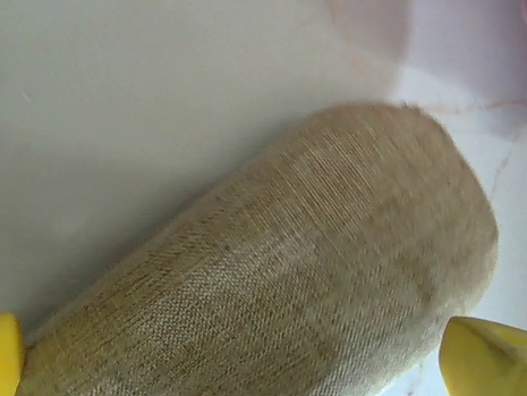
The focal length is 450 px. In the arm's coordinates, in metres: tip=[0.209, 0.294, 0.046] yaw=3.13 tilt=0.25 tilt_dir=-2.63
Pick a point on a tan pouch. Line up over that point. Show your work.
Tan pouch: pixel (264, 303)
Where the gripper would land: (228, 320)
Gap right in the image ≈ 0.008 m
Gap up in the image ≈ 0.003 m
Image right, in the arm's axes = (cos(yaw), sin(yaw)) = (cos(3.13), sin(3.13)) = (-1.000, 0.012)
Image up, in the arm's axes = (-sin(yaw), cos(yaw)) = (-0.012, -1.000)
Move = gap right × image right + gap up × image up = 0.008 × (-1.000, 0.012) + 0.003 × (-0.012, -1.000) = (-0.008, -0.003) m
Target = tip + move = (0.209, 0.294) + (-0.008, -0.003) = (0.201, 0.291) m
Distance to move = √((-0.008)² + (-0.003)²) = 0.009 m
Lined up before the move (within 0.02 m)? 0.009 < 0.02, so yes
